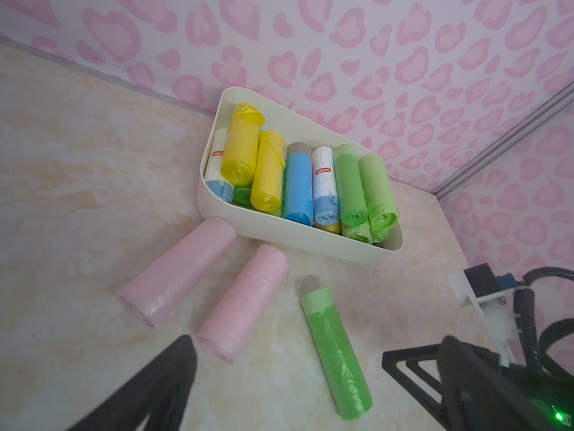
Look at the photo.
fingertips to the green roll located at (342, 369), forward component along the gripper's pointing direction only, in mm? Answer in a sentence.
Projected onto the approach axis, the distance from the fingertips to the green roll located at (342, 369) comes to 130 millimetres.
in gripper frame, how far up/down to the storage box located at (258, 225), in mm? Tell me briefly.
You'd move 89 millimetres down.
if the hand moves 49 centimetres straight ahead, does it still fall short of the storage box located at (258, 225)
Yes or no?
No.
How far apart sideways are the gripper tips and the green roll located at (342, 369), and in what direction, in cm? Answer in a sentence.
The left/right displacement of the green roll located at (342, 369) relative to the tool tip is 3.3 centimetres to the right.
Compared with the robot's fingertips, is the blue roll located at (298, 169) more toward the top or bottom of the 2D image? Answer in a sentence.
The blue roll located at (298, 169) is nearer the top of the 2D image than the robot's fingertips.
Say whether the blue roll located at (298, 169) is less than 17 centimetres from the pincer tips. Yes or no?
No.
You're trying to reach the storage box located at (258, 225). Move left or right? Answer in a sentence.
To reach the storage box located at (258, 225), the hand has to go left.
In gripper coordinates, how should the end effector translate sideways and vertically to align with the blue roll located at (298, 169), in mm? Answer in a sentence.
The gripper should go 29 millimetres to the left and 44 millimetres down.
